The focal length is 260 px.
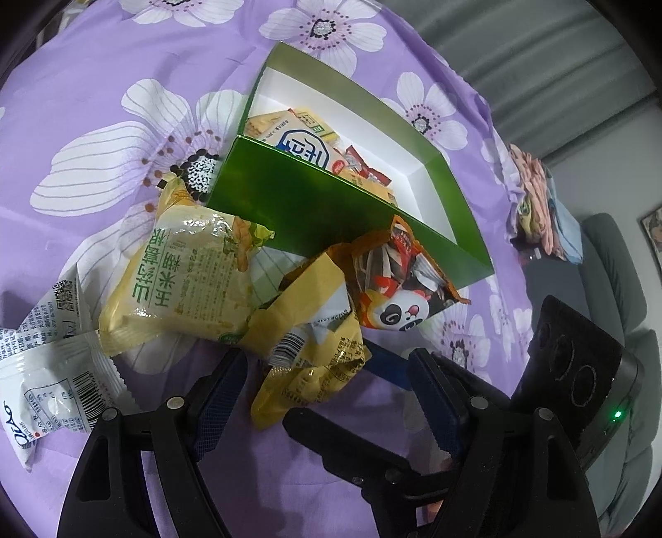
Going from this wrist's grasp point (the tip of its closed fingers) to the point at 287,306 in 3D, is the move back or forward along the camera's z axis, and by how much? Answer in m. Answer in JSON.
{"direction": "back", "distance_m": 0.029}

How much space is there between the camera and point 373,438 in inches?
5.77

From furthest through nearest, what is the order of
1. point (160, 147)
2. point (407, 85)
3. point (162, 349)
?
1. point (407, 85)
2. point (160, 147)
3. point (162, 349)

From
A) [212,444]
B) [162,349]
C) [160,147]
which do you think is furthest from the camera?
[160,147]

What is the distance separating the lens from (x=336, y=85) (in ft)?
0.705

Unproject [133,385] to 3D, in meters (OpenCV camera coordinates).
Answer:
(-0.086, 0.045, 0.081)

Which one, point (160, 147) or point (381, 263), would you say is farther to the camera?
point (160, 147)

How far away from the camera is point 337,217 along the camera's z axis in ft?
0.443

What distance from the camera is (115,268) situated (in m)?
0.092

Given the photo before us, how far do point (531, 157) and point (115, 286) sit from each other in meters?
1.028

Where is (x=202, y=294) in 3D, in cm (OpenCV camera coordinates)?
(-5.4, 0.5, 10.0)

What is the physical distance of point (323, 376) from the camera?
0.380 feet

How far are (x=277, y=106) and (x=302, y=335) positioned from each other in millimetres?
249

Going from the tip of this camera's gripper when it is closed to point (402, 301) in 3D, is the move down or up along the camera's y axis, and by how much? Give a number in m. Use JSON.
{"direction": "up", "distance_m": 0.026}

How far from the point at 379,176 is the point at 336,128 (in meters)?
0.084

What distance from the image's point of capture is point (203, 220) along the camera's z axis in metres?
0.100

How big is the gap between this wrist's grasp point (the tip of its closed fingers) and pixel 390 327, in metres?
0.034

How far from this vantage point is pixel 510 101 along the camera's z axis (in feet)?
2.271

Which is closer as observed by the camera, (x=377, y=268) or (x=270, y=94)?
(x=377, y=268)

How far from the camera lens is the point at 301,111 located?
21.6cm

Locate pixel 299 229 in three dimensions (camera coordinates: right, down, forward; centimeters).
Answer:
(-1.7, -3.0, 14.3)

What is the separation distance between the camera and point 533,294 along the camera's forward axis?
639 mm

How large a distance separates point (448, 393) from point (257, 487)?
0.101 meters

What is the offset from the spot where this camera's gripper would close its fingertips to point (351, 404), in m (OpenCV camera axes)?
(0.014, 0.042, 0.017)

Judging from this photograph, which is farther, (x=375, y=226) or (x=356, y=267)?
(x=375, y=226)

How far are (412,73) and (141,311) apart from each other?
58.2cm
